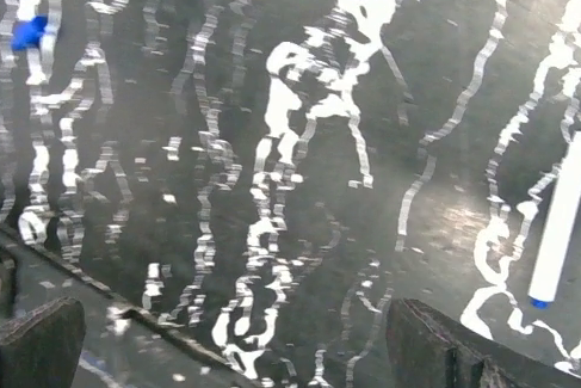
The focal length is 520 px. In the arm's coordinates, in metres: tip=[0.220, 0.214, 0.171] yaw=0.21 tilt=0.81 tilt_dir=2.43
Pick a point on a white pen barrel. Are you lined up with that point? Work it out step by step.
White pen barrel: at (572, 176)
Going straight down, the gripper lands at: (396, 216)
Offset right in the picture ≈ 0.079 m
Offset up in the picture ≈ 0.028 m
Picture right, in the arm's axes = (cos(yaw), sin(yaw)) = (cos(0.21), sin(0.21)) = (0.978, 0.208)
Picture up, in the arm's axes = (-sin(yaw), cos(yaw)) = (-0.208, 0.978)
Move = offset right × picture right + offset up × picture up = 0.079 × (0.978, 0.208) + 0.028 × (-0.208, 0.978) = (0.071, 0.044) m
Target = tip + move = (0.220, 0.214) + (0.071, 0.044) = (0.291, 0.258) m
Distance to move = √(0.071² + 0.044²) = 0.084 m
Lined up (within 0.02 m)? 0.084 ≥ 0.02, so no
